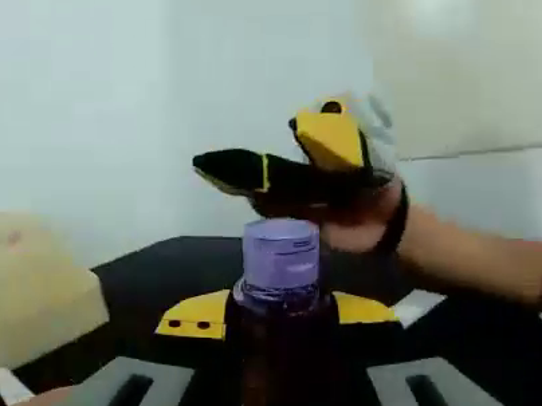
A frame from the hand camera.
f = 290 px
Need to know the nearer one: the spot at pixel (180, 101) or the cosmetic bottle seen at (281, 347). the cosmetic bottle seen at (281, 347)
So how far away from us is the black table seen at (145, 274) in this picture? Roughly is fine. approx. 46 centimetres
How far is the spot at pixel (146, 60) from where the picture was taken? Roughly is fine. approx. 60 centimetres
